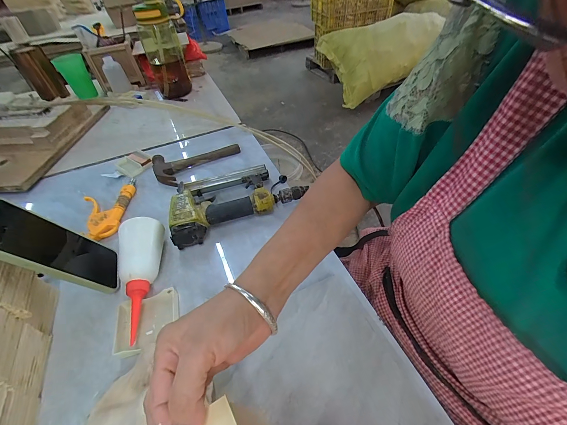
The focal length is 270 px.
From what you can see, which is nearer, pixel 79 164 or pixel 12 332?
pixel 12 332

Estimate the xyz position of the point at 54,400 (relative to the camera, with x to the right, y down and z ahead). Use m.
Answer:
(-0.262, 0.215, 0.309)

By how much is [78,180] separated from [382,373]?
26.90 inches

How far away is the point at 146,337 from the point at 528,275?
398 mm

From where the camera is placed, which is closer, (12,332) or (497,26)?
(497,26)

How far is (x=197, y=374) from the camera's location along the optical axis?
172 millimetres

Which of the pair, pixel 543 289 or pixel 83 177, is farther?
pixel 83 177

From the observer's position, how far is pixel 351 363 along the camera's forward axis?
1.011 ft

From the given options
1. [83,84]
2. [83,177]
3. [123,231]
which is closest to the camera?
[123,231]

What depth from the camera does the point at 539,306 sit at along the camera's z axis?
176 mm

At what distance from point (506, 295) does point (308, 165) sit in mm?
598

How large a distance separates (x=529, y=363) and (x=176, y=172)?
59.2 cm

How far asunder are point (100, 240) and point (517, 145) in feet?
1.829

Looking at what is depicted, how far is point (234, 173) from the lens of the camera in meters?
0.527

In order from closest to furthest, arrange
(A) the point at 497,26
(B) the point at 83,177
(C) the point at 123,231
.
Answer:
1. (A) the point at 497,26
2. (C) the point at 123,231
3. (B) the point at 83,177

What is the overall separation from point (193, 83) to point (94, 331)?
0.814 metres

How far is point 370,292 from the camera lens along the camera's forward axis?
394mm

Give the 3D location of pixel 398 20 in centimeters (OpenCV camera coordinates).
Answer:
(79.4, -132.3, 186.3)

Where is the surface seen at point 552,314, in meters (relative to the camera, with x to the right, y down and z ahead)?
(0.171, 0.065, 0.172)

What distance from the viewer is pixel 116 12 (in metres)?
1.464

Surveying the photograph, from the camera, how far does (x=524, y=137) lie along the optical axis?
0.569 ft

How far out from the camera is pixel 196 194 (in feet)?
1.664

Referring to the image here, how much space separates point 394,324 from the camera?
337 mm
